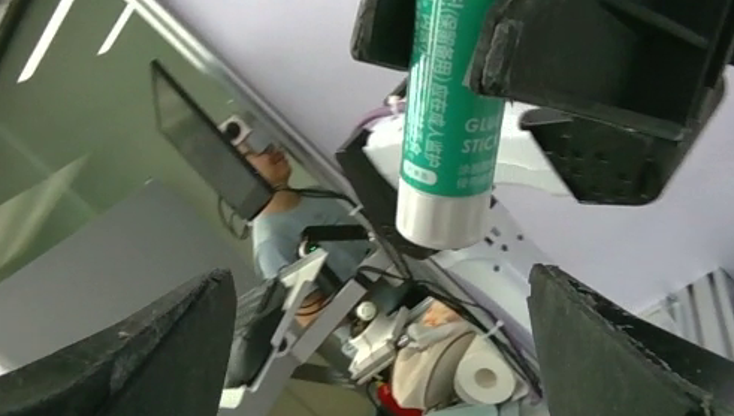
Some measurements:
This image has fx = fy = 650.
how far between the surface at column 48, row 153 and the surface at column 676, row 262
Measure in millimeters. Format: JSON -> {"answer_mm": 3113}
how far between the surface at column 731, row 344 and the surface at column 115, row 54
Measure in millimeters. Format: JSON -> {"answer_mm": 2788}
how far between the surface at column 135, row 231 and the surface at column 700, row 394
Measure in millimeters. Format: JSON -> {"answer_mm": 2646}
Distance of the surface at column 676, row 262 from the lens in millimeters? Format: JSON -> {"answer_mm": 829}
Camera distance of the surface at column 731, row 344 in millimeters? Format: JSON -> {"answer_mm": 696}
camera to the surface at column 136, row 5 distance pls
Measure in millimeters. Format: JSON -> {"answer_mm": 866}
